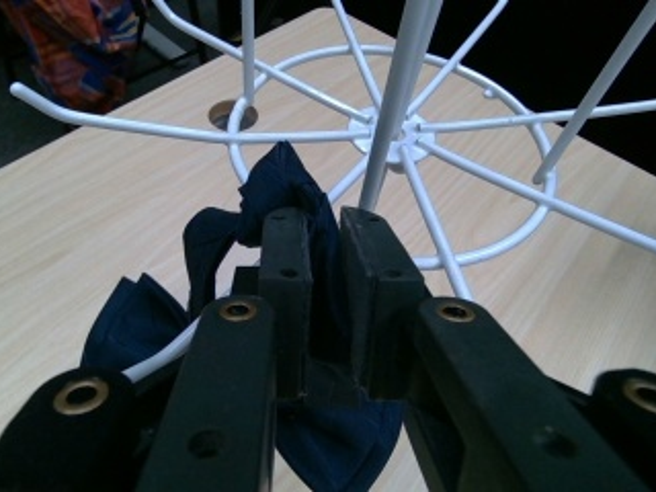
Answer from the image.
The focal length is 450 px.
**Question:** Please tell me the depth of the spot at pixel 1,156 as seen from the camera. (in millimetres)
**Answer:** 1165 mm from the camera.

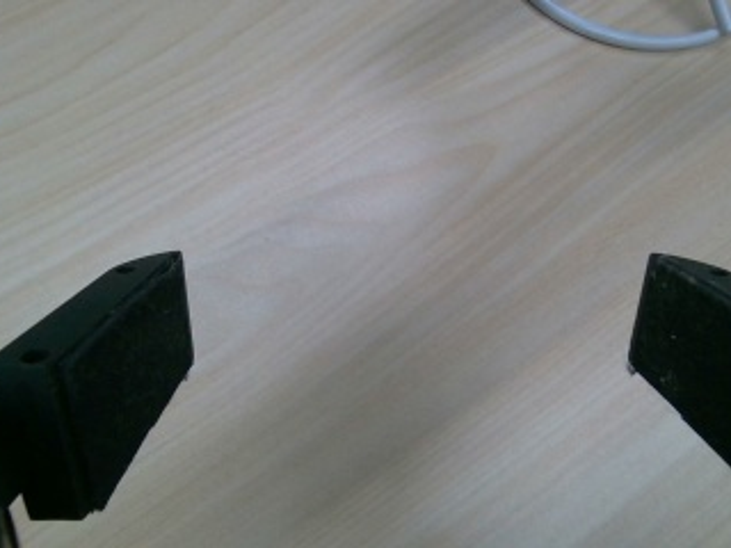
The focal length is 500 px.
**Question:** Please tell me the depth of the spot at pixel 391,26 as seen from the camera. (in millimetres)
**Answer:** 217 mm from the camera.

